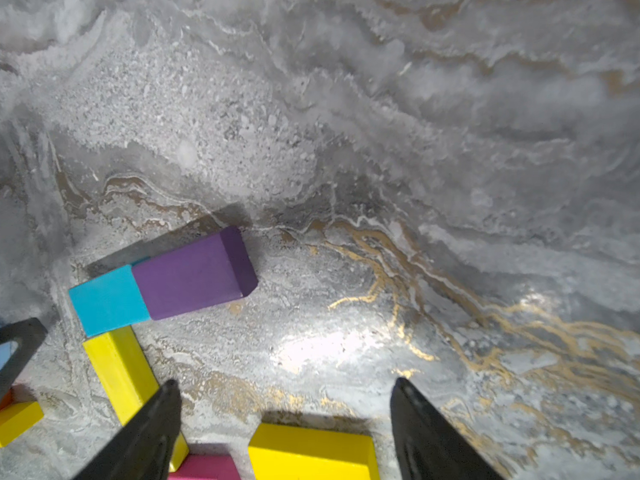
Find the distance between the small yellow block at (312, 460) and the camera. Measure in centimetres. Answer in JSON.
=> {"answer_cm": 14}
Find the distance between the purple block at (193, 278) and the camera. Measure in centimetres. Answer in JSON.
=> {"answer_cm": 13}
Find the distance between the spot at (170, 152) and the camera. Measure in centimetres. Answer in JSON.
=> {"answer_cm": 13}
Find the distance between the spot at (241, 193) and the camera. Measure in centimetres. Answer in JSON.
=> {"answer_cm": 13}
